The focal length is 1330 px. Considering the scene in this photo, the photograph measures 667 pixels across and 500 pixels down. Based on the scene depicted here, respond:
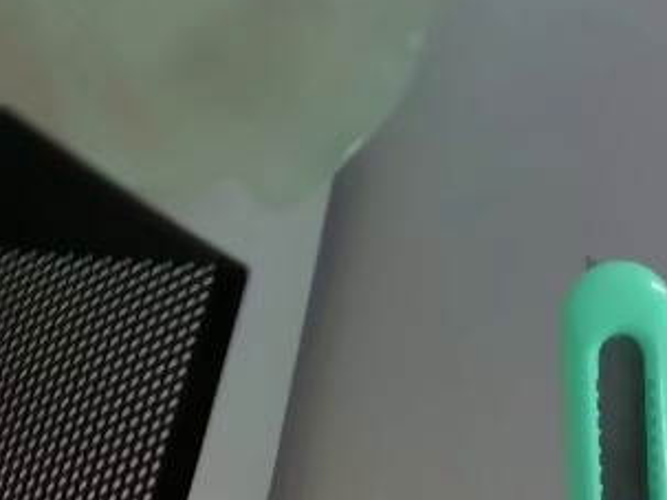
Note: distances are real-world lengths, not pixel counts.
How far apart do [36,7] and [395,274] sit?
16.4cm

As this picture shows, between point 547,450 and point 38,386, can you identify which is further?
point 547,450

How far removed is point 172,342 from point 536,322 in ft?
0.634

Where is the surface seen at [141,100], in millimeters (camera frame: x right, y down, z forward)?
(-53, -41, 371)

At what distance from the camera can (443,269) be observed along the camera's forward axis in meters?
0.455

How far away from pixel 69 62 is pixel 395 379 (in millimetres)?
161

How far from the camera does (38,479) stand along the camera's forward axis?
0.270 meters

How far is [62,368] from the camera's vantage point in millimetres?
277

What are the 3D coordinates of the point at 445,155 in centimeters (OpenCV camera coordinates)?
(3.9, -3.3, 46.7)

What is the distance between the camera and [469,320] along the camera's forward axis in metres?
0.444

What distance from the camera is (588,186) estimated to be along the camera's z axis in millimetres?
435

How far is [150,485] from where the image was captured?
255 millimetres

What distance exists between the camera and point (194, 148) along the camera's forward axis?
1.200 feet

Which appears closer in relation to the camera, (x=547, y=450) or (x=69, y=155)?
(x=69, y=155)

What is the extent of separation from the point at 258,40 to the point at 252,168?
0.051 metres

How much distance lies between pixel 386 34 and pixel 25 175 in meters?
0.205

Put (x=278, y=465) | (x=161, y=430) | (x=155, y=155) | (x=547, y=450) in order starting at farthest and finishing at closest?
(x=278, y=465), (x=547, y=450), (x=155, y=155), (x=161, y=430)

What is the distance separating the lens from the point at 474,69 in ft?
1.545

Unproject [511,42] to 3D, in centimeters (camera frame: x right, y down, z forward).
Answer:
(6.1, -7.1, 46.5)

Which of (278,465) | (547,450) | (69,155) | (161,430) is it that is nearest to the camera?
(69,155)

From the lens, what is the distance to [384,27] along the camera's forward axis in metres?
0.417

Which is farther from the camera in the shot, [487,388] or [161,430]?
[487,388]

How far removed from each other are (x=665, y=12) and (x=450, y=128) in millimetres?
80
